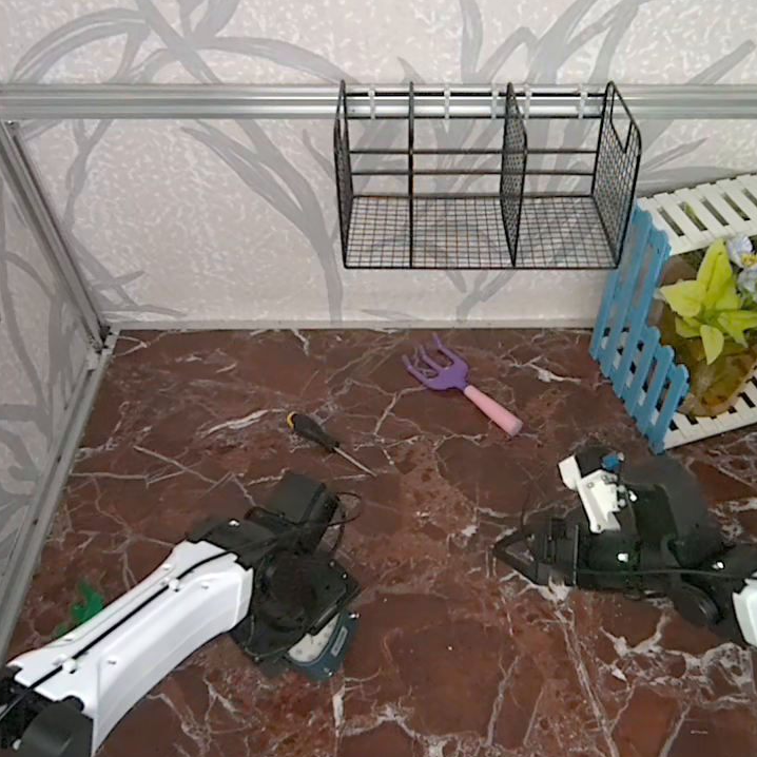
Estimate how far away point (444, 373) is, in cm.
117.3
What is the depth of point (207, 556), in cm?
58.8
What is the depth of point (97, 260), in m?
1.168
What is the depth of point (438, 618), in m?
0.929
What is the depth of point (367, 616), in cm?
93.0
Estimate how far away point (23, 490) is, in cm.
107.9
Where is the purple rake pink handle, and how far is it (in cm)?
(446, 370), 118.1 cm
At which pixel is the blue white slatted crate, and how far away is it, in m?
(635, 338), 1.053 m
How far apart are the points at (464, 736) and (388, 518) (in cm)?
28.7
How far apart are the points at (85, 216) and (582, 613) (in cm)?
87.0
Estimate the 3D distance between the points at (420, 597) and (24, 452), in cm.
59.6
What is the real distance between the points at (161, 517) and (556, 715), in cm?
55.0
